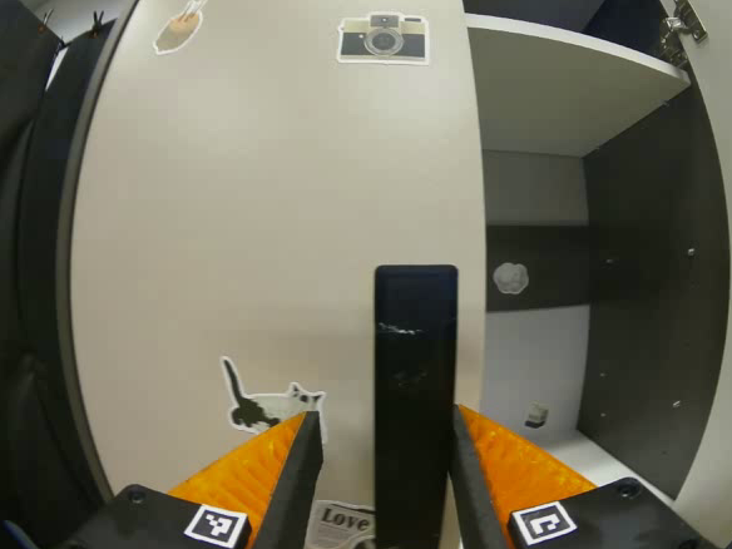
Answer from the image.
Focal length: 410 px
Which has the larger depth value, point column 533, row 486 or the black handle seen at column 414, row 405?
The black handle seen at column 414, row 405.

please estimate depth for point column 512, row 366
42.7 cm.

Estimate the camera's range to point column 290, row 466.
10.8 cm.

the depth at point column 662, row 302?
29.4 cm.

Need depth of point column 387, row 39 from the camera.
17.3 cm.

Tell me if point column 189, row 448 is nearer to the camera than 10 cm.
No.

